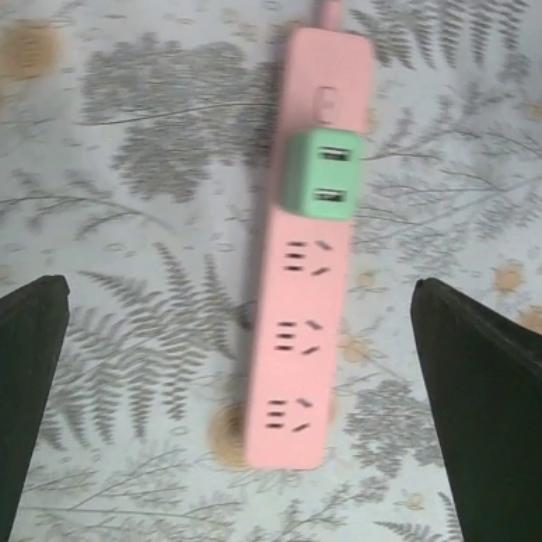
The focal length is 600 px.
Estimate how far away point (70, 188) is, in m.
0.316
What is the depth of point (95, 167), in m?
0.317
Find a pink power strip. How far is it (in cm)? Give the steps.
Position in the image: (331, 58)
Edges: (265, 245), (348, 255)
Apparent span = √((348 - 265)² + (255 - 245)²) = 84 px
True span ≈ 4.4 cm
Depth = focal length × true span / apparent span = 600 × 4.4 / 84 = 31.4 cm
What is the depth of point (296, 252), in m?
0.309
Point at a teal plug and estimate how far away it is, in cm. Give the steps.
Position in the image: (322, 157)
Edges: (317, 217), (326, 128)
Apparent span = √((326 - 317)² + (217 - 128)²) = 89 px
True span ≈ 3.9 cm
Depth = focal length × true span / apparent span = 600 × 3.9 / 89 = 26.3 cm
